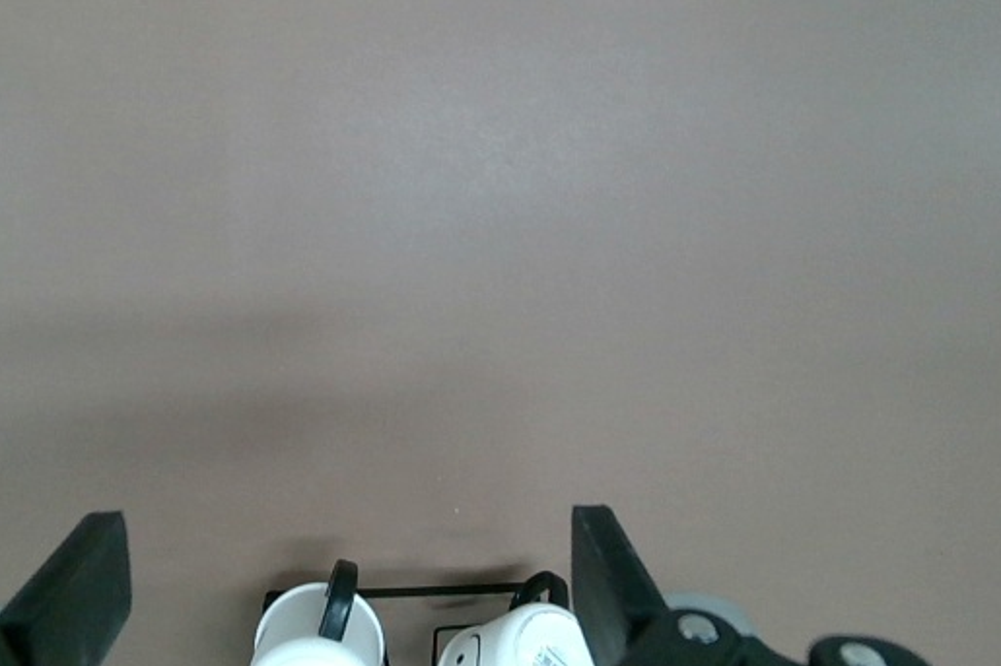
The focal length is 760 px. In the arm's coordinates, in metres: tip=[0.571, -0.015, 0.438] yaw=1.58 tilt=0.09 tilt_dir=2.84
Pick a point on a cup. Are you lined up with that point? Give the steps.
Cup: at (315, 661)
Spot straight below the gripper: (368, 304)
Offset right in the picture: about -0.034 m
Offset up in the picture: about -0.202 m
Picture right, in the arm's axes = (cos(yaw), sin(yaw)) = (cos(1.58), sin(1.58)) = (-0.009, 1.000)
Picture up, in the arm's axes = (-sin(yaw), cos(yaw)) = (-1.000, -0.009)
Move = offset right * picture right + offset up * picture up = -0.034 * (-0.009, 1.000) + (-0.202) * (-1.000, -0.009) = (0.202, -0.032) m
Target = tip + move = (0.571, -0.015) + (0.202, -0.032) = (0.773, -0.047) m
Distance to move = sqrt(0.202^2 + (-0.032)^2) = 0.205 m
Lined up (within 0.02 m)? 0.205 >= 0.02, so no
